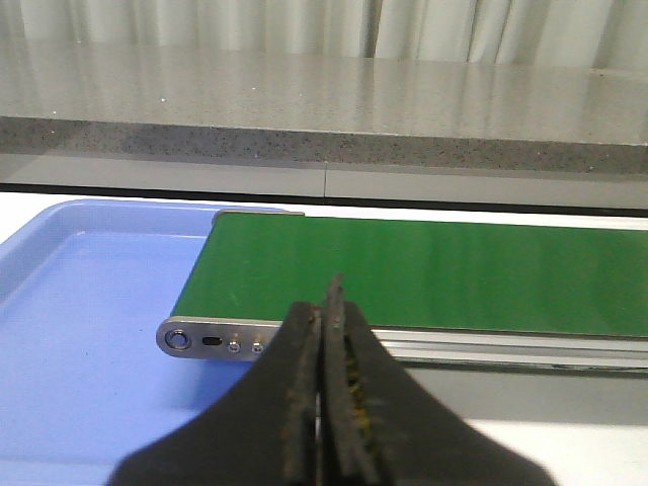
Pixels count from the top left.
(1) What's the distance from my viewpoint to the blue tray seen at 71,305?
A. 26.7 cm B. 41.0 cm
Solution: B
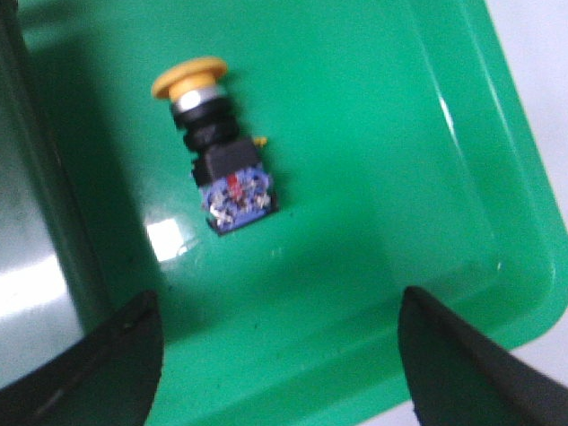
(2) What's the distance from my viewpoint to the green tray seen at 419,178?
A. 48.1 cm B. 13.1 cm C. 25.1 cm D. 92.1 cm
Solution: C
